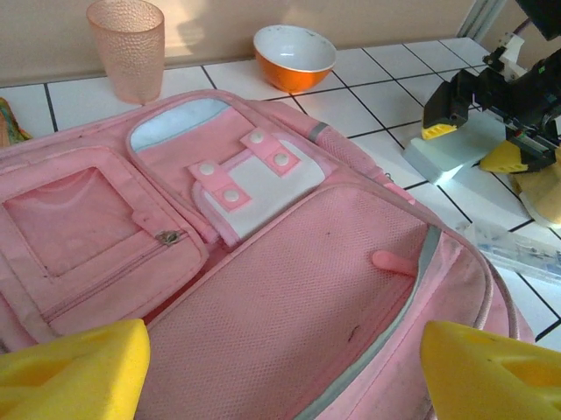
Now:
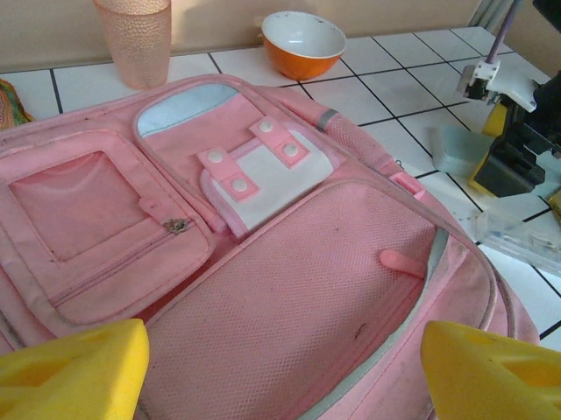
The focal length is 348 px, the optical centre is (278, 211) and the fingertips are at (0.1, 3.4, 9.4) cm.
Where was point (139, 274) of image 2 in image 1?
[132, 286]
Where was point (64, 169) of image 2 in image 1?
[58, 186]
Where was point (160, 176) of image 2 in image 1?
[153, 189]
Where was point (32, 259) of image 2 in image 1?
[26, 275]
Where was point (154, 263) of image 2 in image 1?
[147, 275]
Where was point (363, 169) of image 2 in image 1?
[354, 175]
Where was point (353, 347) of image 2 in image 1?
[346, 349]
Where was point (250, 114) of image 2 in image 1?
[241, 126]
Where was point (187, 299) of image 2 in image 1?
[179, 309]
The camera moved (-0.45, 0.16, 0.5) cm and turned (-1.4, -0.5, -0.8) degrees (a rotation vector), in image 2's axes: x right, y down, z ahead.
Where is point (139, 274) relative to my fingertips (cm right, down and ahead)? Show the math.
Same point in image 1: (132, 286)
Lens distortion: small
Without the rotation = (132, 286) rotated by (1.4, 0.5, 0.8) degrees = (135, 275)
Disparity in x = 135 − 139 = -4 px, too small to triangulate
Depth by eye ≈ 21.1 cm
Right of the camera = (x − centre x) × depth / focal length = (139 − 278) × 21.1 / 348 = -8.4 cm
Down from the camera = (y − centre y) × depth / focal length = (274 − 211) × 21.1 / 348 = 3.8 cm
From the fingertips = (right, down, depth) − fingertips = (-8.4, 3.8, 21.1) − (0.1, 3.4, 9.4) = (-8.5, 0.4, 11.7) cm
Between the fingers? no
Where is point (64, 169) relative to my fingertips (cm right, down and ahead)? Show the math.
Same point in image 1: (58, 186)
Lens distortion: small
Without the rotation = (58, 186) rotated by (1.4, 0.5, 0.8) degrees = (62, 175)
Disparity in y = 175 − 169 = 6 px, too small to triangulate
Depth by eye ≈ 25.2 cm
Right of the camera ≈ -15.7 cm
Down from the camera ≈ -3.1 cm
From the fingertips = (right, down, depth) − fingertips = (-15.7, -3.1, 25.2) − (0.1, 3.4, 9.4) = (-15.8, -6.5, 15.8) cm
Between the fingers? no
